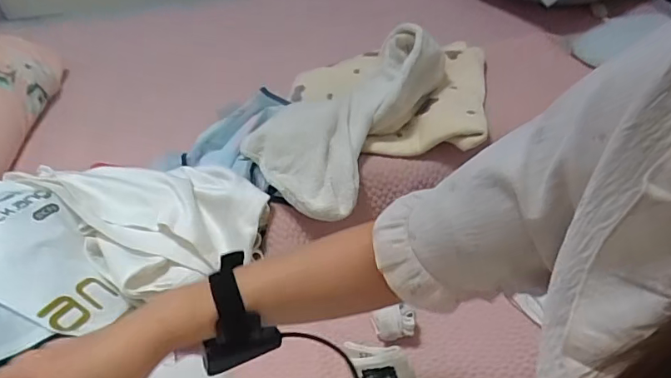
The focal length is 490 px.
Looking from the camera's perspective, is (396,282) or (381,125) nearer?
(396,282)

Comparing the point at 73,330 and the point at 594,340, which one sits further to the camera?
the point at 73,330

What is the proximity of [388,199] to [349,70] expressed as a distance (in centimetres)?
26.4

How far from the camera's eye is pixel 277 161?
2.142ft

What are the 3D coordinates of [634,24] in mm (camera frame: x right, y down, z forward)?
(661, -363, 1077)

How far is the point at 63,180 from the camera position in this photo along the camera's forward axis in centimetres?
68.6

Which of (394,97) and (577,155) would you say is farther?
(394,97)

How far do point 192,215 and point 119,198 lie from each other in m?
0.12

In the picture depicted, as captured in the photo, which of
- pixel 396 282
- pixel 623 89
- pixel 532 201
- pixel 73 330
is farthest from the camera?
pixel 73 330

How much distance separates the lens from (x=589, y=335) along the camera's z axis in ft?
0.87

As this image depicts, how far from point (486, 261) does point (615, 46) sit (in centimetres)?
96.8

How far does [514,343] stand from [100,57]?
3.226 ft

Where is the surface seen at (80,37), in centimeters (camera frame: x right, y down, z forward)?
(-52.5, -31.3, 100.4)

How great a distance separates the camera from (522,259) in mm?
328

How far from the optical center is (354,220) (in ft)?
2.23

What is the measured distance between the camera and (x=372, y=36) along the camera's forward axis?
4.561ft

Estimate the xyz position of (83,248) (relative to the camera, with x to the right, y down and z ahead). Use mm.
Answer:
(-320, 76, 620)

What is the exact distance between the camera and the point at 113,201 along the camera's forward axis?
2.287 feet

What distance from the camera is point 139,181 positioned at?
27.72 inches

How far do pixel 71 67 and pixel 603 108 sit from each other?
1.06 meters

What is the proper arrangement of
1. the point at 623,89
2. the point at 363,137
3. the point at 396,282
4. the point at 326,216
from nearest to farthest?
the point at 623,89, the point at 396,282, the point at 326,216, the point at 363,137

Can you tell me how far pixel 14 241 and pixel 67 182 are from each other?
144 millimetres

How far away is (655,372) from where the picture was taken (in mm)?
227
